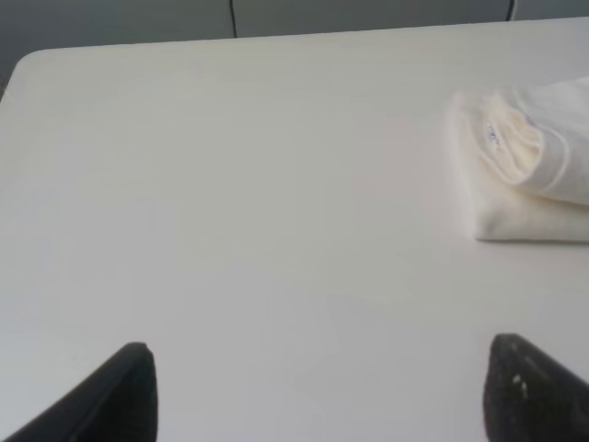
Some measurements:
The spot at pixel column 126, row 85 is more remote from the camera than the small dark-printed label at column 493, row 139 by 10.6 cm.
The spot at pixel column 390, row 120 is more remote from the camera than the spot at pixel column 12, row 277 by 11.6 cm.
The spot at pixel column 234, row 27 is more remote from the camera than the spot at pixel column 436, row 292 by 32.2 cm.
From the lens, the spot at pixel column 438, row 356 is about 39.7 cm away.
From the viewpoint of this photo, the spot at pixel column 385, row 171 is 51.6 cm away.
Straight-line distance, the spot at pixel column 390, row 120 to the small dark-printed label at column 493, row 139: 10.8 cm.
